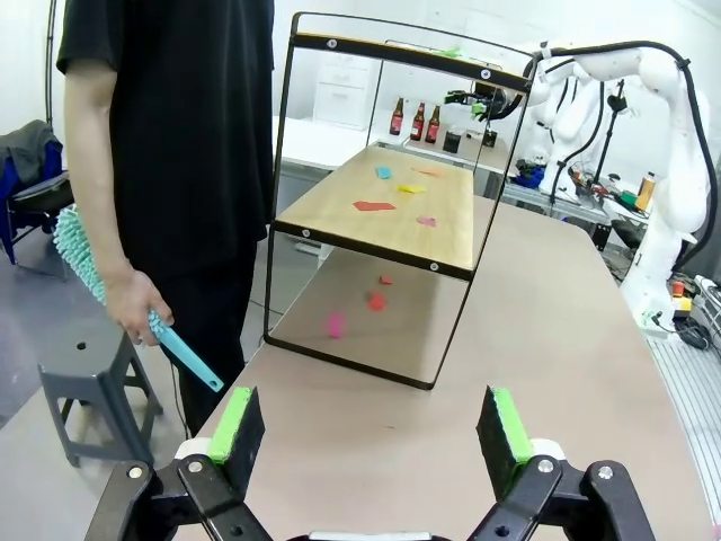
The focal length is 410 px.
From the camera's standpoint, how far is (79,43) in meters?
0.353

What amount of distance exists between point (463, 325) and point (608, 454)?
275mm

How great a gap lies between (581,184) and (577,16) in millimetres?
1833

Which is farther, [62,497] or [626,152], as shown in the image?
[626,152]

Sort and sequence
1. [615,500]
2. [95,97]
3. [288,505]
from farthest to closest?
[95,97] → [288,505] → [615,500]

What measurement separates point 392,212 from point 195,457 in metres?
0.388

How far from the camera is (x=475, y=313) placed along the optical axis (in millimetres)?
607

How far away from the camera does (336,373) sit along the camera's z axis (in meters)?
0.454

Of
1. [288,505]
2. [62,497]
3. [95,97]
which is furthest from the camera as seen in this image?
[62,497]

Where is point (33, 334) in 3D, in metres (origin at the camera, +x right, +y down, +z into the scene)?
(-1.514, 0.257, 1.411)

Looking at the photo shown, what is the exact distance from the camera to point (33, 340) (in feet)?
4.533

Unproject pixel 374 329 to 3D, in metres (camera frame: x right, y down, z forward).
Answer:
(0.012, 0.068, 0.538)

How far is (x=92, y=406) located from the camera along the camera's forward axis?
3.838 feet

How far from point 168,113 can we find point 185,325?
0.347 metres

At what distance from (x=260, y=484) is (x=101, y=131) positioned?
0.475 m

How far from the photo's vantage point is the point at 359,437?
0.383 metres

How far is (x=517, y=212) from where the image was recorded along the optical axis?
42.12 inches

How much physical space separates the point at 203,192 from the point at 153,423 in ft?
3.323

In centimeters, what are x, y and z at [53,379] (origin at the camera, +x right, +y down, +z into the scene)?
(-84.1, 27.3, 85.0)

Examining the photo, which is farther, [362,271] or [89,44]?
[362,271]

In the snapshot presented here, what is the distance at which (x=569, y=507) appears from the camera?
0.084 metres

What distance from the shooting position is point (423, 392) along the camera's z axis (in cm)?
44.9

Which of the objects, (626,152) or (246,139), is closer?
(246,139)
